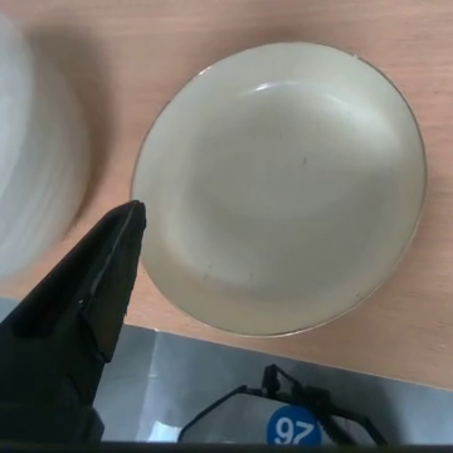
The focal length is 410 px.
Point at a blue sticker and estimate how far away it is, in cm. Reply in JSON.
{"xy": [293, 427], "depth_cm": 70.8}
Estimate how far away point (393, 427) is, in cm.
89.1
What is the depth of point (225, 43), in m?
0.27
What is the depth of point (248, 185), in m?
0.24
